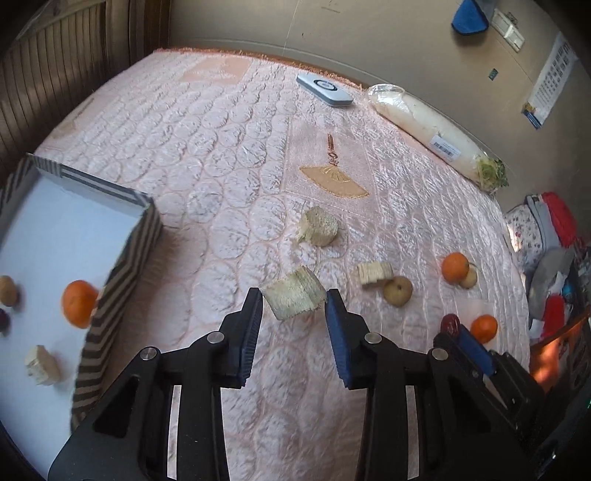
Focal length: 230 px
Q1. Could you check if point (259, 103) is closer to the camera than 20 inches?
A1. Yes.

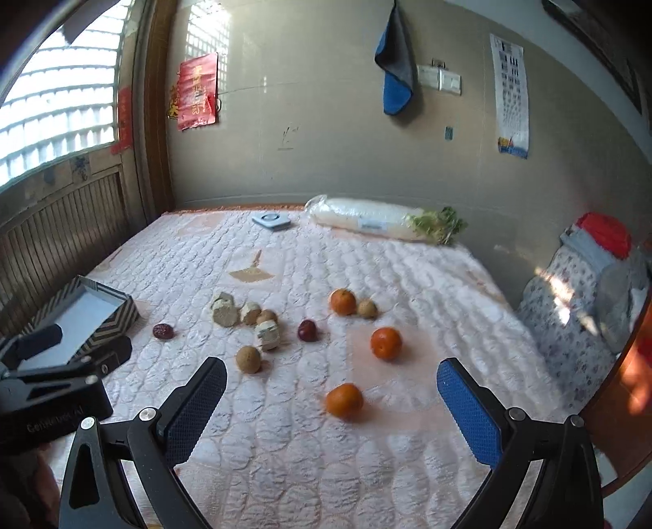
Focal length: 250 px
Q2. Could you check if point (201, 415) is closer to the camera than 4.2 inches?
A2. Yes.

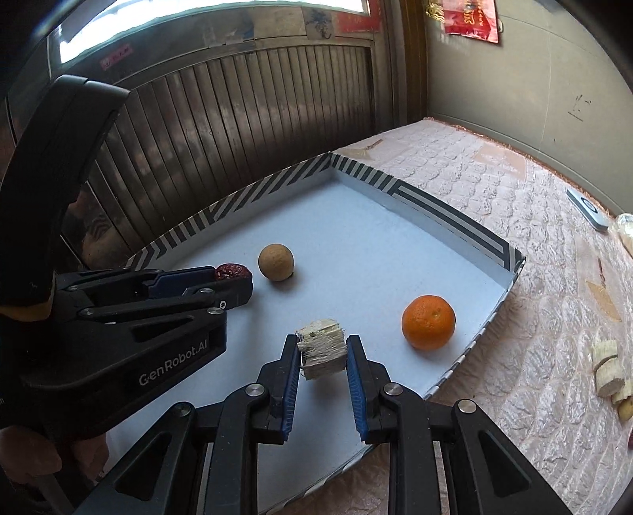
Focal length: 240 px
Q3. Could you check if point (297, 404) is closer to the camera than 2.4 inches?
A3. No.

